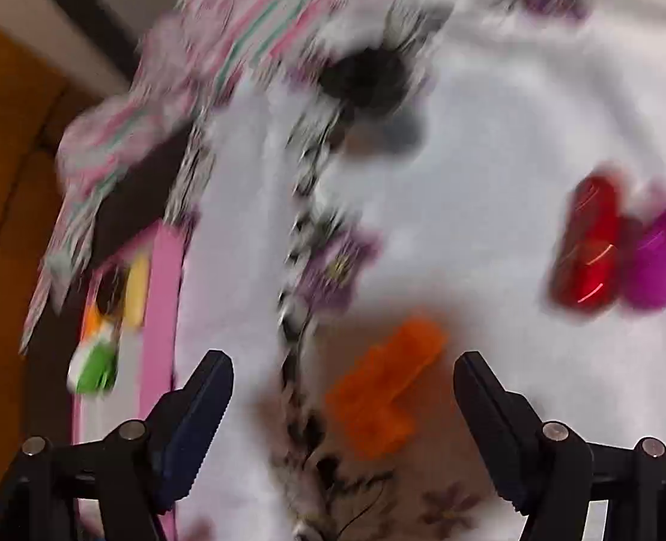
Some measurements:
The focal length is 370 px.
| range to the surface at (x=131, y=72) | 950 mm |
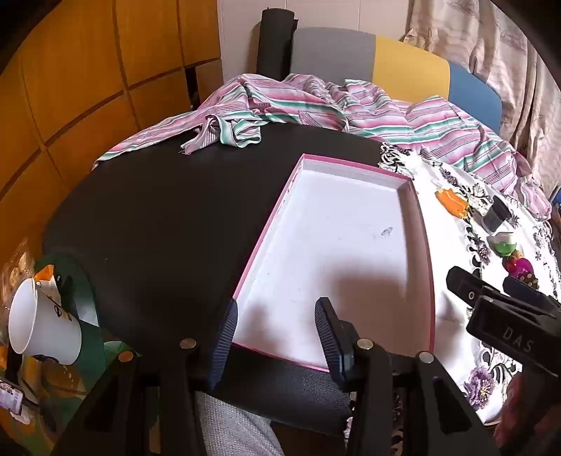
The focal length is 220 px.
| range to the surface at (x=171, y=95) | 735 mm |
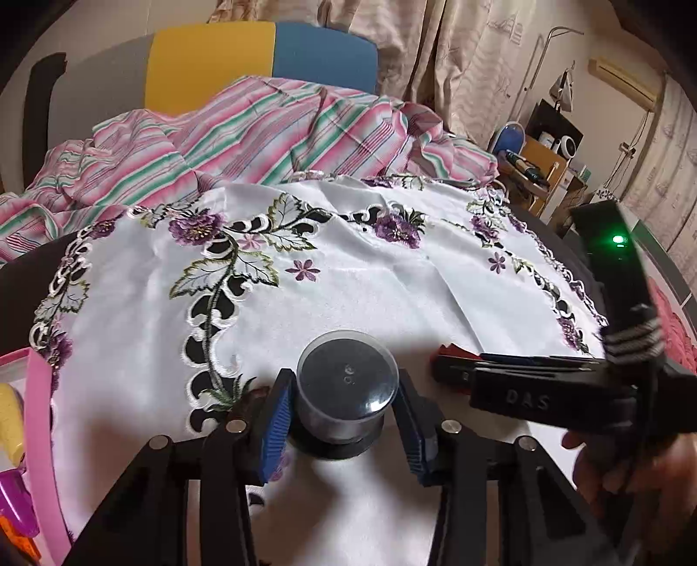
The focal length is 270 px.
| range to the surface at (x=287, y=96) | 459 mm |
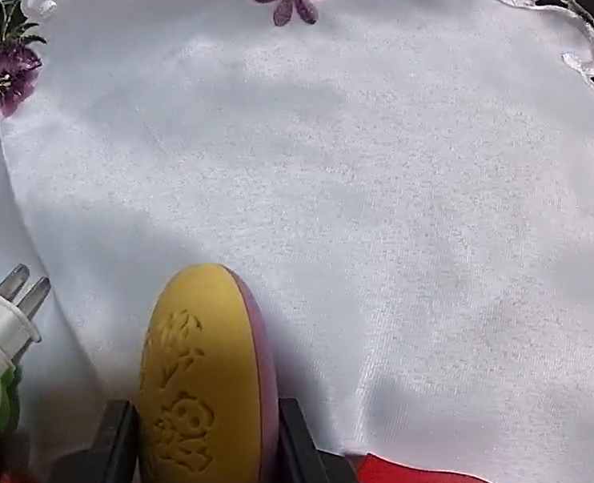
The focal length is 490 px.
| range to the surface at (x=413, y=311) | 128 mm |
